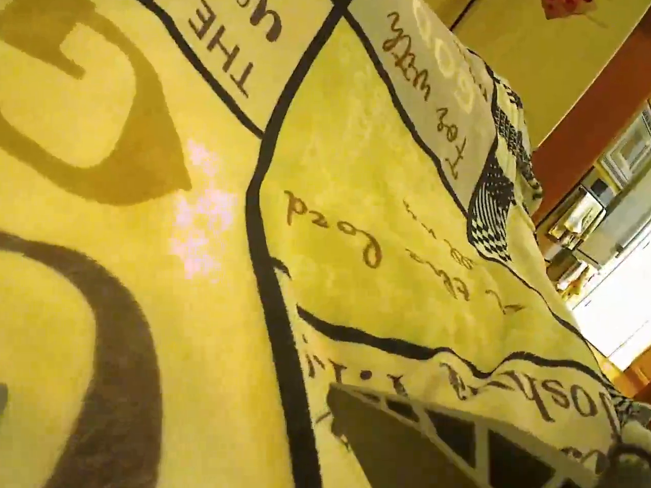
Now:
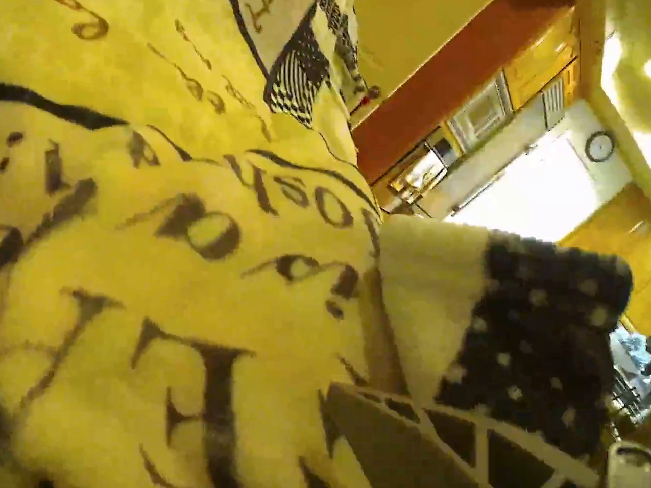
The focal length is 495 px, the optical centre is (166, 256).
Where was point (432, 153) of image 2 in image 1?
[589, 195]
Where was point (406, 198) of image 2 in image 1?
[566, 245]
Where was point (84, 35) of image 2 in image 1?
[371, 262]
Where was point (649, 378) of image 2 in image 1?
out of view
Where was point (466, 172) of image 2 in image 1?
[625, 209]
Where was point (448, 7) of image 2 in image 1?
[586, 49]
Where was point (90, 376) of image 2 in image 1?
out of view
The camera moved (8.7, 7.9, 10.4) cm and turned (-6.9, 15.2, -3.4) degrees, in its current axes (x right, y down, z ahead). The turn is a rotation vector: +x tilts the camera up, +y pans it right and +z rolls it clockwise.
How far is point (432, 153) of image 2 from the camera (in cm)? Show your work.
Match in image 1: (589, 195)
Lens distortion: too large to triangulate
Depth by eye: about 346.5 cm
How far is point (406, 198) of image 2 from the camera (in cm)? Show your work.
Match in image 1: (566, 245)
Lens distortion: too large to triangulate
Depth by eye: about 389.8 cm
